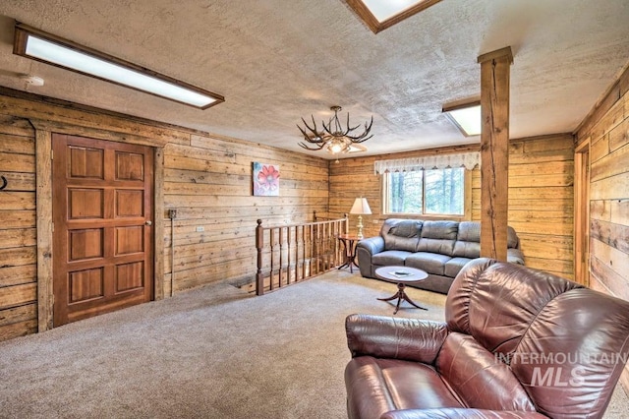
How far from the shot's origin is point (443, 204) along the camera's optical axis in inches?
205

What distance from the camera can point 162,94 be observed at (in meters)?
2.65

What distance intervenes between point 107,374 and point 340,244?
411 cm

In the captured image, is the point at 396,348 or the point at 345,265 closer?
the point at 396,348

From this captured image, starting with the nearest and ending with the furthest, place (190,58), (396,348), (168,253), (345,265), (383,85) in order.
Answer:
1. (396,348)
2. (190,58)
3. (383,85)
4. (168,253)
5. (345,265)

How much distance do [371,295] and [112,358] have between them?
288 cm

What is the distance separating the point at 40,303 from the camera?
9.13 ft

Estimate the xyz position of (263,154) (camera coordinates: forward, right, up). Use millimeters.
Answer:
(5016, -915, 986)

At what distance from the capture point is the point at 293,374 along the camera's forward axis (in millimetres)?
2094

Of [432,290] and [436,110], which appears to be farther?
[432,290]

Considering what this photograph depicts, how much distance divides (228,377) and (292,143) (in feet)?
12.1

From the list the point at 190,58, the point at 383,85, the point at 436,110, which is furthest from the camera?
the point at 436,110

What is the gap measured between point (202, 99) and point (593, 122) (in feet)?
13.6

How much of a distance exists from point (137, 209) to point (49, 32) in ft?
7.26

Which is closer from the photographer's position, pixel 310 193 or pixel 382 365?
pixel 382 365

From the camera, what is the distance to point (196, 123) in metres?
3.70

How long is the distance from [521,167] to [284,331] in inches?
170

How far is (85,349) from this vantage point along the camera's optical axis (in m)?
2.44

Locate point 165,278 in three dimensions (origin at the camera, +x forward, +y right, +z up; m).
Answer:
(3.75, -2.01, -0.94)

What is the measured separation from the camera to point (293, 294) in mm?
3836

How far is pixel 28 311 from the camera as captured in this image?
2.73 meters

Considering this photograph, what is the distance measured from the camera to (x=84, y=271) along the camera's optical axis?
310 centimetres

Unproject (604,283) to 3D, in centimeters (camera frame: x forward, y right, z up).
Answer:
(258, 270, -69)
